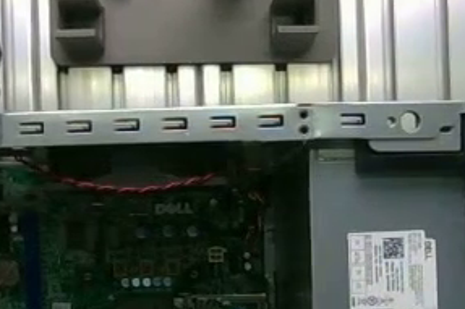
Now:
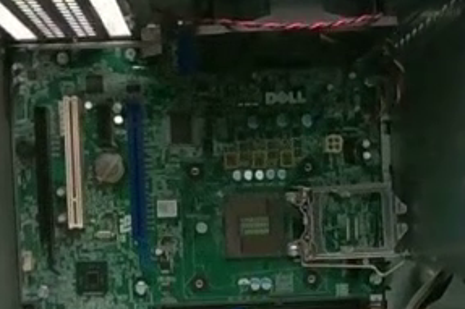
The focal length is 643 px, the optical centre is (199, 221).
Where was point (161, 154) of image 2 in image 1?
[56, 259]
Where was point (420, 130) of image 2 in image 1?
[285, 253]
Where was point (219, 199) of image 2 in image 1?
[110, 303]
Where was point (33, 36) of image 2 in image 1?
out of view
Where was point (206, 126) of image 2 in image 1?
[99, 235]
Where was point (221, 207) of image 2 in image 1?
out of view
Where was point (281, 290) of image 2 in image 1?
out of view
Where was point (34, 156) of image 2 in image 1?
out of view
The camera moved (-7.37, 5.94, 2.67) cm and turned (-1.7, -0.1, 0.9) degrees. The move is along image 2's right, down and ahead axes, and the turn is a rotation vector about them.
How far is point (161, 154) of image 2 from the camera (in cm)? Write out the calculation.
In image 1: (56, 259)
Lens distortion: small
Without the rotation = (56, 259) rotated by (1.7, 0.1, -0.9) degrees = (58, 242)
Shift in x = 58 - 161 = -103 px
Pixels from centre = 58 - 199 = -141 px
Depth = (focal length × move right - pixels from centre × move ahead) / shift = (643 × (-7.37) - (-141) × 2.67) / (-103) = (-4738.91 - (-376.47)) / (-103) = -4362.44 / (-103) = 42.4 cm
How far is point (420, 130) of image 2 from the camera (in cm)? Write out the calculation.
In image 1: (285, 253)
Lens distortion: small
Without the rotation = (285, 253) rotated by (1.7, 0.1, -0.9) degrees = (286, 233)
Shift in x = 286 - 420 = -134 px
Pixels from centre = 286 - 199 = 87 px
Depth = (focal length × move right - pixels from centre × move ahead) / shift = (643 × (-7.37) - 87 × 2.67) / (-134) = (-4738.91 - 232.29) / (-134) = -4971.2 / (-134) = 37.1 cm
